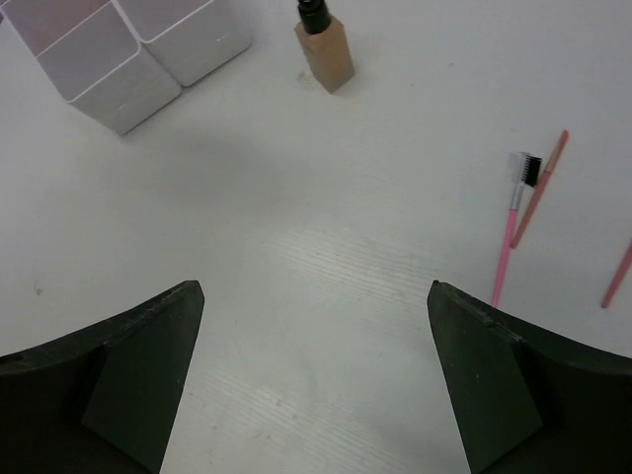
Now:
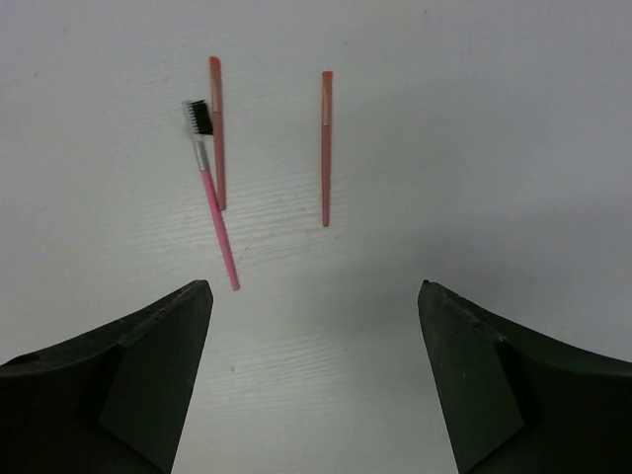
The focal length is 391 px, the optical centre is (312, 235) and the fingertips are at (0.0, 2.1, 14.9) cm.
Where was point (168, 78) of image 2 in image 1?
[517, 130]
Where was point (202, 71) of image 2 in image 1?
[550, 137]
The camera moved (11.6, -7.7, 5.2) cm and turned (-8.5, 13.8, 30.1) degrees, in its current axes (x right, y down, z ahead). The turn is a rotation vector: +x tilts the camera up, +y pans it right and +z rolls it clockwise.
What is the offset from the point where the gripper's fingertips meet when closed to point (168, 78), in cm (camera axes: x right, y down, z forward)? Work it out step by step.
Match in image 1: (517, 130)
Lens distortion: small
Without the rotation = (517, 130) rotated by (8.5, -13.8, -30.1) degrees = (330, 11)
Disparity in x = 330 - 168 = 162 px
Pixels from centre = 330 - 312 = 18 px
Depth = (focal length * move right - pixels from centre * move ahead) / disparity = (391 * 11.6 - 18 * 5.2) / 162 = (4535.6 - 93.6) / 162 = 4442 / 162 = 27.4 cm
Right of the camera ~ -10.3 cm
Down from the camera ~ -11.2 cm
From the fingertips = (right, down, depth) - fingertips = (-10.3, -11.2, 27.4) - (0.0, 2.1, 14.9) = (-10.3, -13.3, 12.5) cm
Between the fingers? no
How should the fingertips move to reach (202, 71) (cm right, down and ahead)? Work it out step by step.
Match in image 1: (550, 137)
Lens distortion: small
Without the rotation = (550, 137) rotated by (8.5, -13.8, -30.1) degrees = (360, 5)
Disparity in x = 360 - 202 = 158 px
Pixels from centre = 360 - 312 = 48 px
Depth = (focal length * move right - pixels from centre * move ahead) / disparity = (391 * 11.6 - 48 * 5.2) / 158 = (4535.6 - 249.6) / 158 = 4286 / 158 = 27.1 cm
Right of the camera = (x - centre x) * depth / focal length = (202 - 312) * 27.1 / 391 = -7.6 cm
Down from the camera = (y - centre y) * depth / focal length = (71 - 235) * 27.1 / 391 = -11.4 cm
From the fingertips = (right, down, depth) - fingertips = (-7.6, -11.4, 27.1) - (0.0, 2.1, 14.9) = (-7.6, -13.5, 12.2) cm
Between the fingers? no
